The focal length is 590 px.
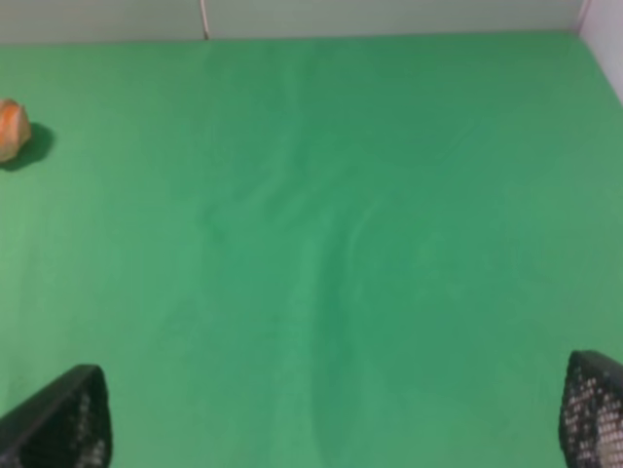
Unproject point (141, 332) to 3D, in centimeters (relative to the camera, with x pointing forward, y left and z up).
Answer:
(40.7, 11.7, -6.7)

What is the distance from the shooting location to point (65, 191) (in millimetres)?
492

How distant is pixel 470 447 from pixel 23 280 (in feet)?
1.070

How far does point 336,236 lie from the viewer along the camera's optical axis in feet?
1.530

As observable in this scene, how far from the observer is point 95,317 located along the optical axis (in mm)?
414

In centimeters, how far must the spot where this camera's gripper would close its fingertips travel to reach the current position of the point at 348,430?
26.1

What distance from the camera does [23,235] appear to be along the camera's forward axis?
46.0 cm

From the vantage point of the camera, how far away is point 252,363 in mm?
393

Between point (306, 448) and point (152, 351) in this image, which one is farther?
point (152, 351)

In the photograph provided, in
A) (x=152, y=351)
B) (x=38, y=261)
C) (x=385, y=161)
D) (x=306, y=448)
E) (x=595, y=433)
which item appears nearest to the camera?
(x=595, y=433)

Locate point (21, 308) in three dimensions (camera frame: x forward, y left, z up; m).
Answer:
(0.417, 0.203, -0.051)

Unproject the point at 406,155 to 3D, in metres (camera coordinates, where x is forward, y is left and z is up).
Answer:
(0.530, -0.084, 0.071)

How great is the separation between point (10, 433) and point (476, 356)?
0.345 m

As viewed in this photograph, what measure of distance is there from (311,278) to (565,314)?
18.0cm

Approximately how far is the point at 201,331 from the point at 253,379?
0.173 ft

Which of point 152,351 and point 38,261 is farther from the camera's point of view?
point 38,261

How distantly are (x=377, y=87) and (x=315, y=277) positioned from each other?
0.807 feet

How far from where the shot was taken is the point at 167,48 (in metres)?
0.630

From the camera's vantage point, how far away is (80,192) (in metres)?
0.491

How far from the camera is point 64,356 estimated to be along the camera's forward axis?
0.395 metres

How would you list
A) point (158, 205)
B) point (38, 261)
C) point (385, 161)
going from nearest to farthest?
point (38, 261) → point (158, 205) → point (385, 161)

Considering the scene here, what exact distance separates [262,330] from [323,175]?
0.161 metres

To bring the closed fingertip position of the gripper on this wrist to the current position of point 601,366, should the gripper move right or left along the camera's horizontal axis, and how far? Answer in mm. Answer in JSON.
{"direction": "right", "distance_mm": 50}

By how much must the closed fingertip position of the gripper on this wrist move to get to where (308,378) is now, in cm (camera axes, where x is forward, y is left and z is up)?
(26.6, 0.6, -6.3)

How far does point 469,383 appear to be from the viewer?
0.385m

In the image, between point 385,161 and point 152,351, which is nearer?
point 152,351

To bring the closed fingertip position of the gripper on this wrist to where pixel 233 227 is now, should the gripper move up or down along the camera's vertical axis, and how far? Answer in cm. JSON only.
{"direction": "up", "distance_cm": 3.6}
